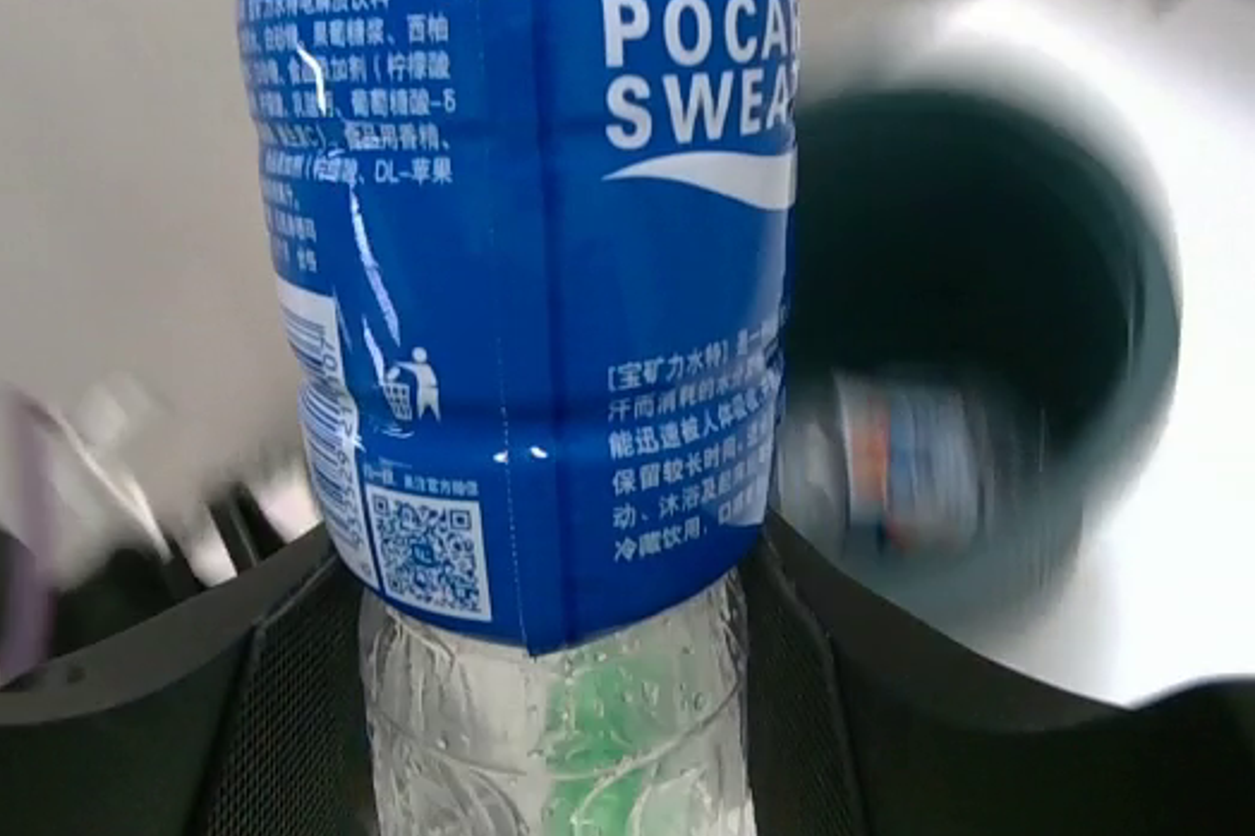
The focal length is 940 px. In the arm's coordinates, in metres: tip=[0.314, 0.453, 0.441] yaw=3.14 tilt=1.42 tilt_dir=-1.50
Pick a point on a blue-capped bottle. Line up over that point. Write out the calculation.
Blue-capped bottle: pixel (520, 20)
Where the gripper would land: (948, 802)
Gap right in the image ~ 0.039 m, after correcting for the viewing angle (in raw pixels, the point is left of the landing spot)
Gap up in the image ~ 0.001 m
Image right, in the arm's axes = (cos(yaw), sin(yaw)) = (cos(3.14), sin(3.14)) = (-1.000, 0.002)
Image up, in the arm's axes = (-sin(yaw), cos(yaw)) = (-0.002, -1.000)
Move = gap right * image right + gap up * image up = 0.039 * (-1.000, 0.002) + 0.001 * (-0.002, -1.000) = (-0.039, -0.001) m
Target = tip + move = (0.314, 0.453) + (-0.039, -0.001) = (0.275, 0.452) m
Length of the move = sqrt((-0.039)**2 + (-0.001)**2) = 0.039 m
Already lined up (within 0.02 m)? 0.039 >= 0.02, so no
